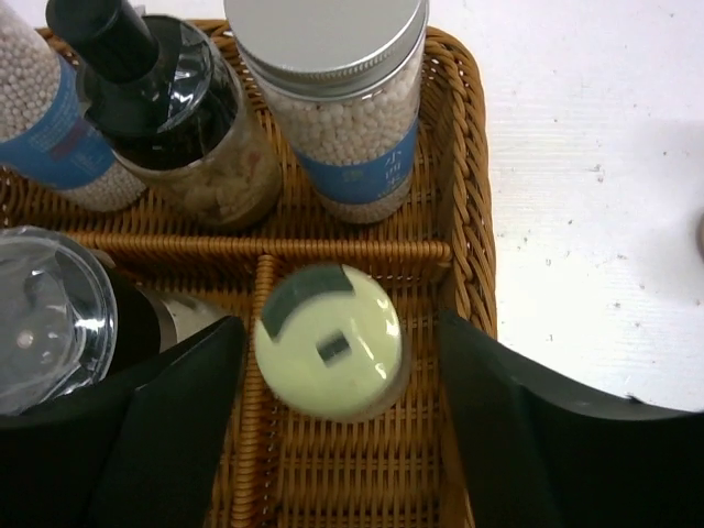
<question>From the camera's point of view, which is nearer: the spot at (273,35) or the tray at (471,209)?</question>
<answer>The spot at (273,35).</answer>
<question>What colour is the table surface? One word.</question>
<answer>White</answer>
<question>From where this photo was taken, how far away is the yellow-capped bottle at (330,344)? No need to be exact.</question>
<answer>5 inches.</answer>
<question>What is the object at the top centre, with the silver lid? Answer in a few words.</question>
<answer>A clear jar of small pale beads</answer>
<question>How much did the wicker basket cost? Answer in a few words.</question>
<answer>Can't tell from the photo.</answer>
